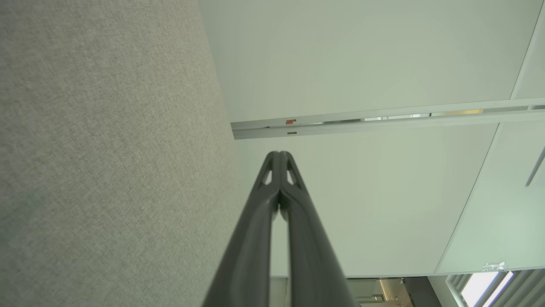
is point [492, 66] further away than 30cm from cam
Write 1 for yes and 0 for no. 1
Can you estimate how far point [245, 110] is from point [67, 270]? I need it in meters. About 0.665m.
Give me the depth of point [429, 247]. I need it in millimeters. About 1026mm.
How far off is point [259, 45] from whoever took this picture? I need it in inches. About 25.5in.
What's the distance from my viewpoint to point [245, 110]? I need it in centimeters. About 75.5cm.
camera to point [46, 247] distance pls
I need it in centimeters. About 11.5cm.
